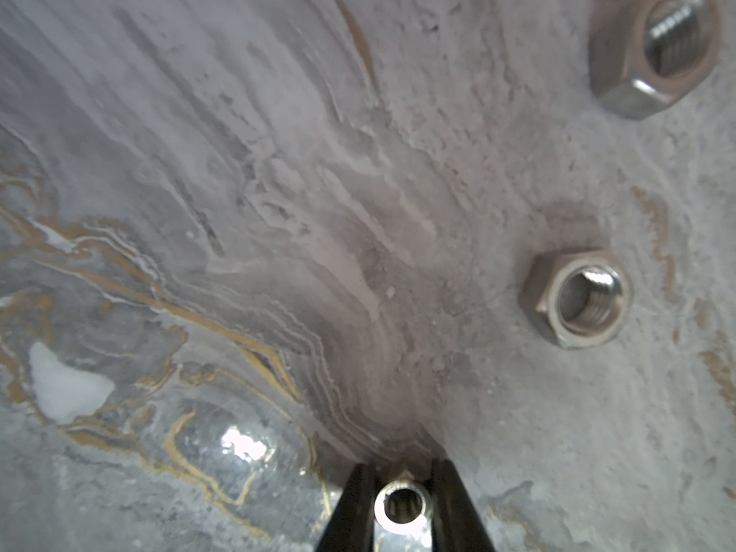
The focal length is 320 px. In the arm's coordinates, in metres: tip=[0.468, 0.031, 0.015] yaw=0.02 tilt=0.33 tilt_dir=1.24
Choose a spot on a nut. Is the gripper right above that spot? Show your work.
Nut: at (637, 84)
Where the gripper would land: (403, 472)
Offset right in the image: about 0.054 m
Offset up in the image: about 0.098 m
Image right, in the arm's axes = (cos(yaw), sin(yaw)) = (cos(0.02), sin(0.02)) = (1.000, 0.020)
Image up, in the arm's axes = (-sin(yaw), cos(yaw)) = (-0.020, 1.000)
Move = offset right * image right + offset up * image up = 0.054 * (1.000, 0.020) + 0.098 * (-0.020, 1.000) = (0.052, 0.099) m
Goal = tip + move = (0.468, 0.031) + (0.052, 0.099) = (0.520, 0.130) m
Length of the move = sqrt(0.052^2 + 0.099^2) = 0.112 m
Lined up (within 0.02 m)? 0.112 >= 0.02, so no
